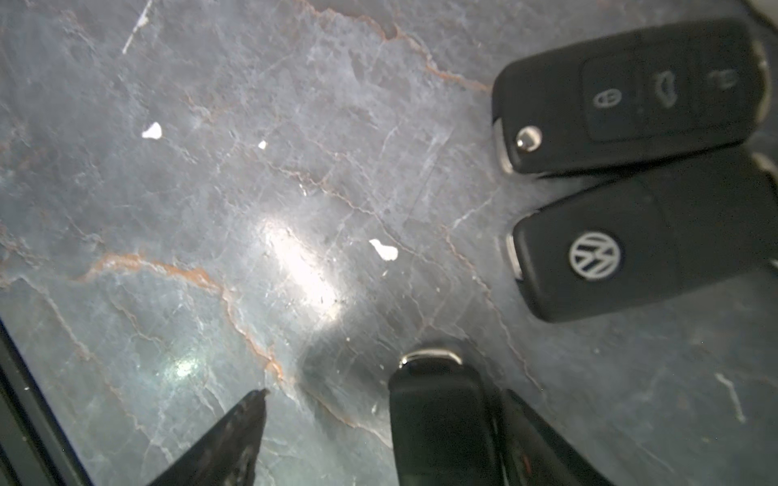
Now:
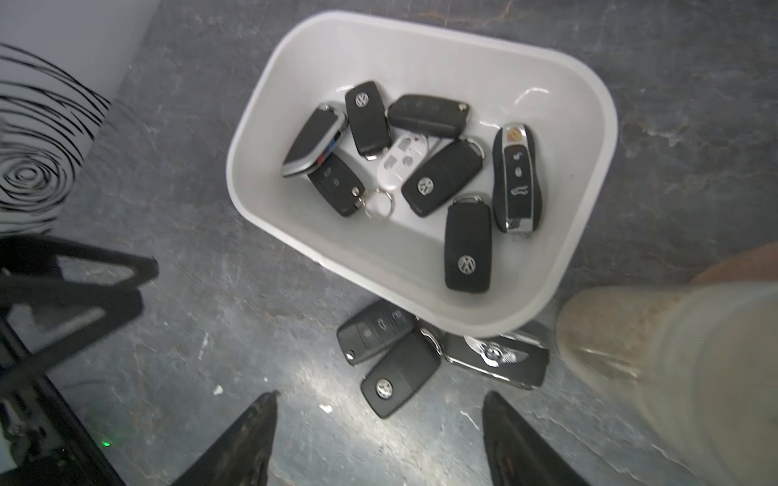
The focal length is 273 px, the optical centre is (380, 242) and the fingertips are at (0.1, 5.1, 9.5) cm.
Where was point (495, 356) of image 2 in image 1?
out of view
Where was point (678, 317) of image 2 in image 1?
out of view
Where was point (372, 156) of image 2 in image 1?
out of view
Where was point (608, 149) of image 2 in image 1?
out of view
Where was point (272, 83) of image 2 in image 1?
out of view
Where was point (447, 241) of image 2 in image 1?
out of view
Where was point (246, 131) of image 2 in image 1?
out of view
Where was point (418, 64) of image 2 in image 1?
out of view
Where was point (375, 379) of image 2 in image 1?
[574, 225]
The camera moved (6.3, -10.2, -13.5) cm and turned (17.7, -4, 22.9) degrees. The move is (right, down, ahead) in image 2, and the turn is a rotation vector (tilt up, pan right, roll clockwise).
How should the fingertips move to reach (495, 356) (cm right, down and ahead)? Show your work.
Match in image 1: out of view, so can't triangulate
Estimated depth ≈ 18.8 cm
Right of the camera ≈ 7.9 cm
Down from the camera ≈ 7.4 cm
Offset = (right, down, depth) − fingertips = (7.9, 7.4, 18.8) − (0.1, 5.1, 9.5) = (7.8, 2.3, 9.3) cm
Is that point where the fingertips would close? no
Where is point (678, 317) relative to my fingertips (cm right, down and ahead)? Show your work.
Match in image 1: out of view, so can't triangulate
Estimated depth ≈ 8.7 cm
Right of the camera = (x − centre x) × depth ÷ focal length = (678 − 380) × 8.7 ÷ 273 = 9.5 cm
Down from the camera = (y − centre y) × depth ÷ focal length = (317 − 242) × 8.7 ÷ 273 = 2.4 cm
Offset = (right, down, depth) − fingertips = (9.5, 2.4, 8.7) − (0.1, 5.1, 9.5) = (9.4, -2.7, -0.8) cm
Is that point where the fingertips would close? no
